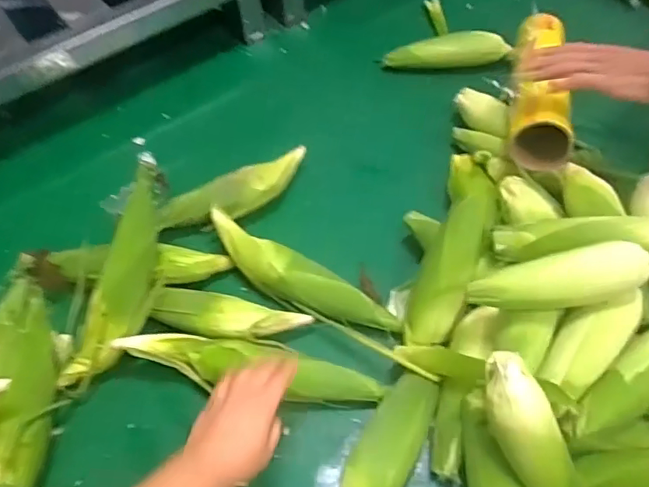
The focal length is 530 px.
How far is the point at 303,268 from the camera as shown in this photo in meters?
0.748

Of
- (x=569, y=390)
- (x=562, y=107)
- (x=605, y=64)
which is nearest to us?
(x=569, y=390)

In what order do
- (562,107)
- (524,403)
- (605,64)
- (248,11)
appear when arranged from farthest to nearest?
(248,11) → (562,107) → (605,64) → (524,403)

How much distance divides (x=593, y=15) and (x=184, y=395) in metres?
1.207

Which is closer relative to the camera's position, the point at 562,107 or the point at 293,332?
the point at 293,332

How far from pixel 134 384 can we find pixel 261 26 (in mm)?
818

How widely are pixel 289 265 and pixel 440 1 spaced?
79.2cm

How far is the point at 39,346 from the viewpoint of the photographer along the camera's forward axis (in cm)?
72.3

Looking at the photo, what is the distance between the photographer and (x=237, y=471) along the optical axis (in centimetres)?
50.4

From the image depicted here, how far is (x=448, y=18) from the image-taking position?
3.844 ft

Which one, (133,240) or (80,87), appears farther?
(80,87)

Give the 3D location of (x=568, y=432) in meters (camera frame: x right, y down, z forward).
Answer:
(0.256, 0.198, 0.552)

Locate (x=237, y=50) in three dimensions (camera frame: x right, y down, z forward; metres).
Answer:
(-0.184, -0.408, 1.114)

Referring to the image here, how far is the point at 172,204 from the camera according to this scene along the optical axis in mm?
816

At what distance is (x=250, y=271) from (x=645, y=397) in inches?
20.47

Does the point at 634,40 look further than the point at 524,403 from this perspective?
Yes

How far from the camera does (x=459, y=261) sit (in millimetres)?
706

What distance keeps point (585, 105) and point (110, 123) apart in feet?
3.102

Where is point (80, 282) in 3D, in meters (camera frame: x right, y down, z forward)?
(-0.365, 0.058, 0.787)

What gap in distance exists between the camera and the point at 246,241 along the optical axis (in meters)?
0.772

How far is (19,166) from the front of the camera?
1001 mm

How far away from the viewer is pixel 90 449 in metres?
0.707

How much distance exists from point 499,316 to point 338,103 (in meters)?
0.581
